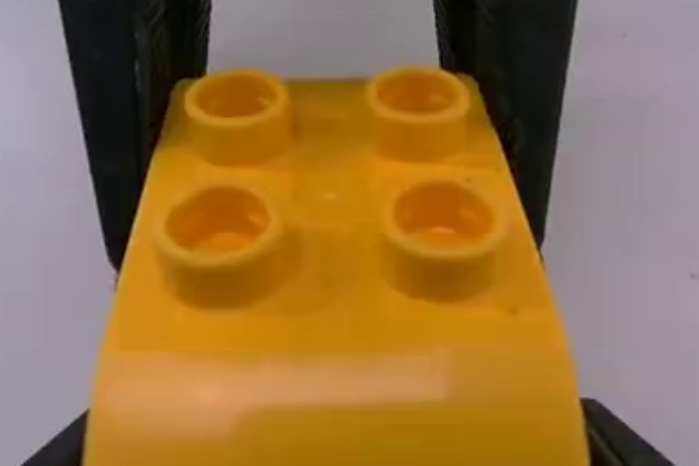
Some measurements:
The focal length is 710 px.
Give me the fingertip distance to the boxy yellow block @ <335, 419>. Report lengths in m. 0.052m
